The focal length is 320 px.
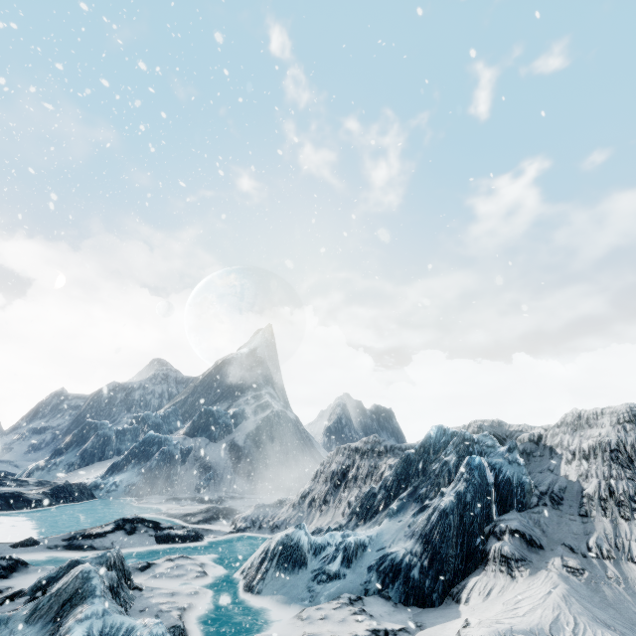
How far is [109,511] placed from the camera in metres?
22.8

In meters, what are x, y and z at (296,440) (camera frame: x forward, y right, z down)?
(43.25, -2.91, 16.69)

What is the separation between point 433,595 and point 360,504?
5.06m

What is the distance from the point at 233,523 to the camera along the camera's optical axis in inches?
695

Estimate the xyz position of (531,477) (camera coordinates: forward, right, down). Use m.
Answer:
(11.70, 7.84, 5.87)

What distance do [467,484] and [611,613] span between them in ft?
14.3

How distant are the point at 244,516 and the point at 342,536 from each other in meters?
9.39

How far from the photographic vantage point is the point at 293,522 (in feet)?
55.2

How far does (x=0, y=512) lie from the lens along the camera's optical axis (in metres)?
18.3

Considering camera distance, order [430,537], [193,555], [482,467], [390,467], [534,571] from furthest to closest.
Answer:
[390,467], [193,555], [482,467], [430,537], [534,571]

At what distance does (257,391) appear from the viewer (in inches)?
2216

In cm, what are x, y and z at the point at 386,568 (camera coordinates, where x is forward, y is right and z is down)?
(887, 190, 700)

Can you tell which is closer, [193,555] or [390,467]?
[193,555]

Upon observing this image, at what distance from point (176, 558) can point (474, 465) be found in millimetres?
10629

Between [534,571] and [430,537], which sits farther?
[430,537]

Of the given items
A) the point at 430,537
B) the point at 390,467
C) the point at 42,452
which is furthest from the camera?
the point at 42,452

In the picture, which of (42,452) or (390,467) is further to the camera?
(42,452)

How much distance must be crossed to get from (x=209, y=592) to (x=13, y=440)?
340ft

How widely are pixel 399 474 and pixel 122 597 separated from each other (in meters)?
10.2

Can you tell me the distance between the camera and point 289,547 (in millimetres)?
9391

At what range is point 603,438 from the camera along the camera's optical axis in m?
10.2

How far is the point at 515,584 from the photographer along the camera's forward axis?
7566mm

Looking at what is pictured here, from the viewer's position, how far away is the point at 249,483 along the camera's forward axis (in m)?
35.2
